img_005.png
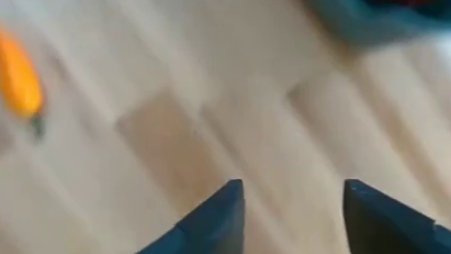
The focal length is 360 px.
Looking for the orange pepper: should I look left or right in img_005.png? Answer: left
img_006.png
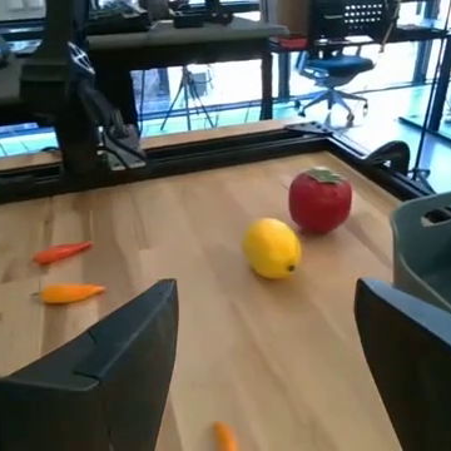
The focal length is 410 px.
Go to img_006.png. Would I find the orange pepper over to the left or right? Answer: left
